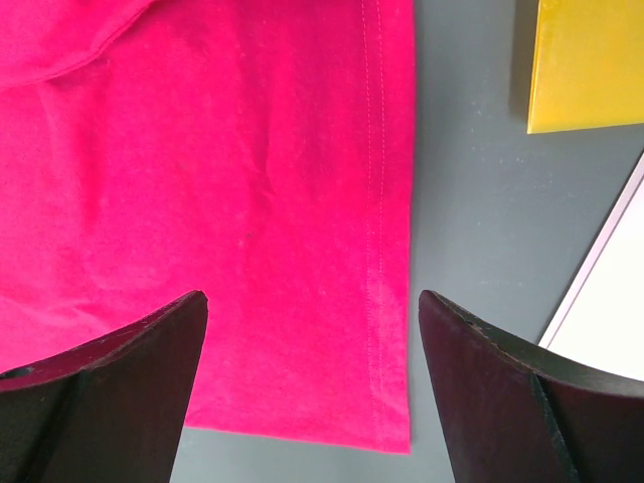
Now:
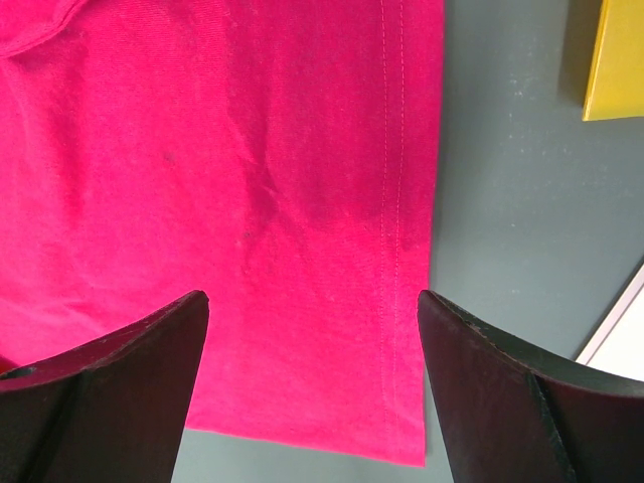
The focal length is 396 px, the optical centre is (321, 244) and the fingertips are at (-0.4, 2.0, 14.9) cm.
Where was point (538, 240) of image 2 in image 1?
[501, 236]
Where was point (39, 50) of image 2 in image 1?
[73, 74]
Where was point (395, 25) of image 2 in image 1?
[376, 57]
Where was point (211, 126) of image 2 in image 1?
[220, 139]
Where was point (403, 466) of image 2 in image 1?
[390, 454]
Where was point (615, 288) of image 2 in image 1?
[566, 276]
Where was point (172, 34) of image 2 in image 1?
[189, 62]
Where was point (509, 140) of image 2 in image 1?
[472, 151]
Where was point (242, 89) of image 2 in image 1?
[247, 107]
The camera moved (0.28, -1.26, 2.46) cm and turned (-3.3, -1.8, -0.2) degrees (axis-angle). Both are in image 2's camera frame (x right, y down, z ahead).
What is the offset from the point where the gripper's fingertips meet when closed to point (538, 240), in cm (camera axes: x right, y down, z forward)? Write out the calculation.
Same point in image 1: (501, 236)
Lens distortion: small
With the camera's turn undone = (501, 236) rotated by (3.3, 1.8, 0.2) degrees = (517, 213)
Disparity in y = 213 − 240 = -27 px
Pixels from centre = 213 − 244 = -31 px
Depth = (focal length × move down − pixels from centre × move ahead) ÷ disparity = (396 × (-1.26) − (-31) × 2.46) ÷ (-27) = (-498.96 − (-76.26)) ÷ (-27) = -422.7 ÷ (-27) = 15.7 cm
Right of the camera = (x − centre x) × depth ÷ focal length = (538 − 321) × 15.7 ÷ 396 = 8.6 cm
Down from the camera = (y − centre y) × depth ÷ focal length = (240 − 244) × 15.7 ÷ 396 = -0.2 cm
Offset = (right, down, depth) − fingertips = (8.6, -0.2, 15.7) − (-0.4, 2.0, 14.9) = (9.0, -2.2, 0.8) cm
Between the fingers? no
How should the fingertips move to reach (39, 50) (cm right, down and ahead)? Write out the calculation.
Same point in image 1: (73, 74)
Lens distortion: small
With the camera's turn undone = (73, 74) rotated by (3.3, 1.8, 0.2) degrees = (84, 49)
Disparity in x = 84 − 39 = 45 px
Pixels from centre = 84 − 321 = -237 px
Depth = (focal length × move right − pixels from centre × move ahead) ÷ disparity = (396 × 0.28 − (-237) × 2.46) ÷ 45 = (110.88 − (-583.02)) ÷ 45 = 693.9 ÷ 45 = 15.4 cm
Right of the camera ≈ -11.1 cm
Down from the camera ≈ -7.7 cm
Offset = (right, down, depth) − fingertips = (-11.1, -7.7, 15.4) − (-0.4, 2.0, 14.9) = (-10.7, -9.7, 0.5) cm
Between the fingers? no
